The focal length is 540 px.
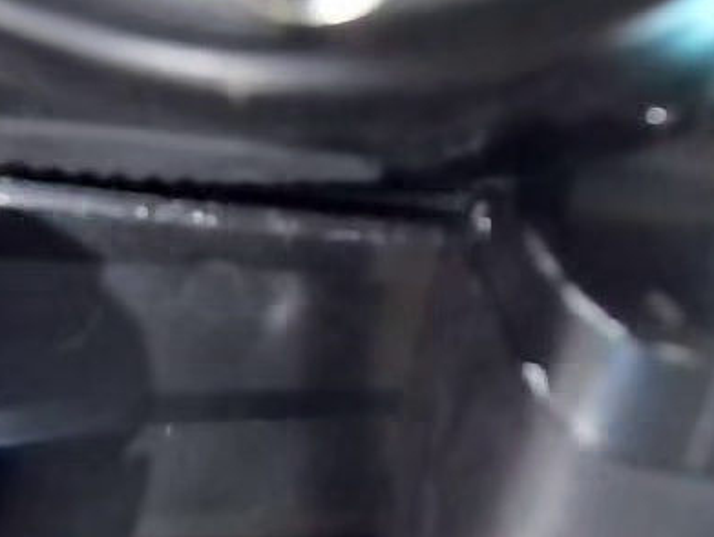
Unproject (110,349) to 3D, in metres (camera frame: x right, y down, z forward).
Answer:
(-0.042, 0.014, 0.090)

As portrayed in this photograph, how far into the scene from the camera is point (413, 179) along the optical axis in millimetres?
68

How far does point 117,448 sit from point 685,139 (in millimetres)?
103

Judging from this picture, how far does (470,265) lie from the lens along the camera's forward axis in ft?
0.21

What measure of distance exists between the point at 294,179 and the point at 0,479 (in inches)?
3.29

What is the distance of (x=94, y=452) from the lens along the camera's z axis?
0.331 feet

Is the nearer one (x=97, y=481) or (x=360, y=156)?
(x=360, y=156)

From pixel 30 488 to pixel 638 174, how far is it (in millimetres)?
114

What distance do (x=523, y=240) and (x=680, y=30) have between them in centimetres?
2.5

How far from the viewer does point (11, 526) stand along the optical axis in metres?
0.10

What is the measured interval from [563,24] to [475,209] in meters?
0.02

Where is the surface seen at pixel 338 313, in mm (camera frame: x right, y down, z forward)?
(-3, 7, 89)

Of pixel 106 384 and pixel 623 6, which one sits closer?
pixel 623 6

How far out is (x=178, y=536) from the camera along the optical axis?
0.11 meters

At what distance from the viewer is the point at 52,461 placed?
3.92 inches

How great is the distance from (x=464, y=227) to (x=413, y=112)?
0.63 inches

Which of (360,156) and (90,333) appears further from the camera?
(90,333)

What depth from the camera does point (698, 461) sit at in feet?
0.17

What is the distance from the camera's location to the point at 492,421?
57mm

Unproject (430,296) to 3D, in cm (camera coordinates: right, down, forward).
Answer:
(1.0, 0.4, 7.6)

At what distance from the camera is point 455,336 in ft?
0.21
